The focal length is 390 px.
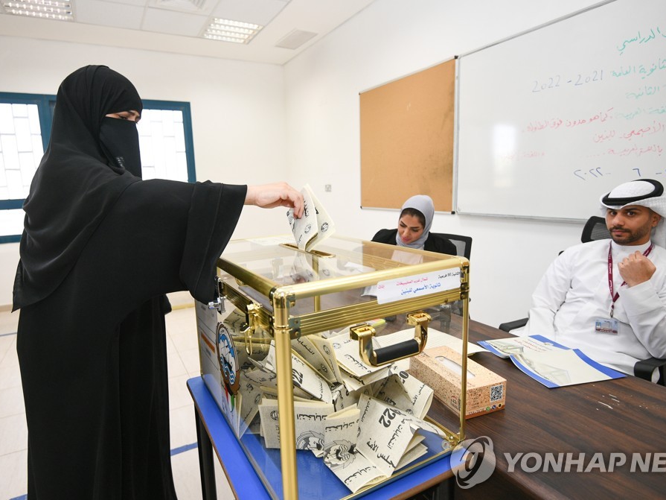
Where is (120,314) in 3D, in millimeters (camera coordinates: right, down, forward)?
(-469, 142, 871)

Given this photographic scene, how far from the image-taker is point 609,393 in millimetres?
1016

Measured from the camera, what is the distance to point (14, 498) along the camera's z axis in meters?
1.73

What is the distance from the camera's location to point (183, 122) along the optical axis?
500cm

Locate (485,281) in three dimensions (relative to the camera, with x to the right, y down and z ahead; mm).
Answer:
(1137, 233, 2883)

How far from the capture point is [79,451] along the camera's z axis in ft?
3.23

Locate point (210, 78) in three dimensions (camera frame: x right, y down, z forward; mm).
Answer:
(-1568, -2190, 5024)

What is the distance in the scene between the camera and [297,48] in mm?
4755

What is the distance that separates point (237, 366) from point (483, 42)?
276 centimetres

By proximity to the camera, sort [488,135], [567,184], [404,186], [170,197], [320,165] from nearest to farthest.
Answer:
[170,197] → [567,184] → [488,135] → [404,186] → [320,165]

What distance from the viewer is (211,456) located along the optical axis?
115cm

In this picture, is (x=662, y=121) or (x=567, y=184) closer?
(x=662, y=121)

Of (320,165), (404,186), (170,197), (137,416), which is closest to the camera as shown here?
(170,197)

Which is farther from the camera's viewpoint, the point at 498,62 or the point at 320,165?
the point at 320,165

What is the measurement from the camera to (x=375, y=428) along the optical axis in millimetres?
758

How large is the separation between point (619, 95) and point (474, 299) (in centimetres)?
161

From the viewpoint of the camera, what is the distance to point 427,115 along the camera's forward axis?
10.3 ft

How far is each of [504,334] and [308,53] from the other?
438cm

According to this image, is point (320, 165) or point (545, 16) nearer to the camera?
point (545, 16)

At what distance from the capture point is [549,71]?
7.44 feet

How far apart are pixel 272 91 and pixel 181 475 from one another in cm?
486

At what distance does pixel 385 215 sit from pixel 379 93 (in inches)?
44.9

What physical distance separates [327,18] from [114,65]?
2511mm
